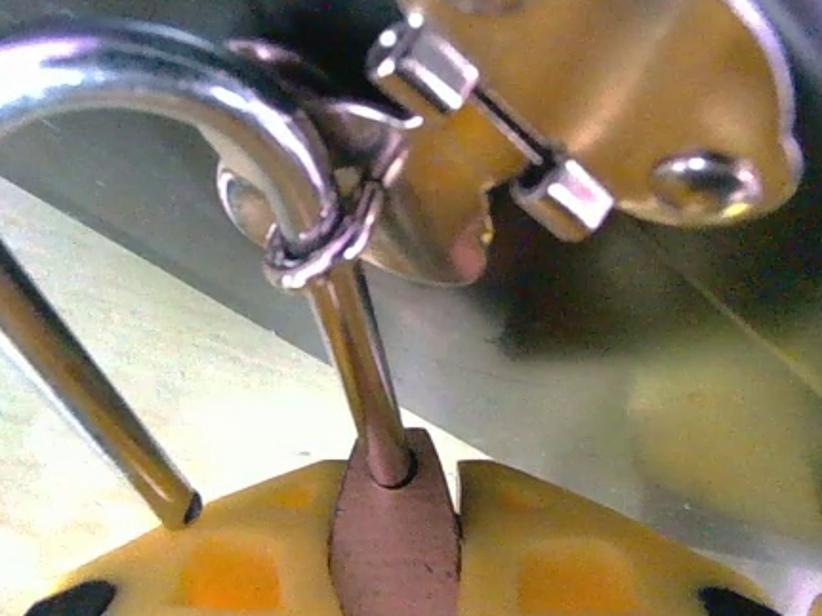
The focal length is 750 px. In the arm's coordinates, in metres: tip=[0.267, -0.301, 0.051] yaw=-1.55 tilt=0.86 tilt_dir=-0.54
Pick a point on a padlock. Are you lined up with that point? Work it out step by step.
Padlock: at (397, 573)
Where the gripper would land if lowered vertically: (285, 436)
Error right in the image: about -0.017 m, after correcting for the viewing angle (in raw pixels, the point is right of the landing spot)
Error up in the image: about -0.006 m
Image right, in the arm's axes = (cos(yaw), sin(yaw)) = (cos(-1.55), sin(-1.55)) = (0.021, -1.000)
Image up, in the arm's axes = (-sin(yaw), cos(yaw)) = (1.000, 0.021)
Move = error right * image right + error up * image up = -0.017 * (0.021, -1.000) + (-0.006) * (1.000, 0.021) = (-0.006, 0.017) m
Goal = tip + move = (0.267, -0.301) + (-0.006, 0.017) = (0.261, -0.284) m
Distance to move = sqrt((-0.006)^2 + 0.017^2) = 0.018 m
Lined up (within 0.02 m)? 0.018 < 0.02, so yes
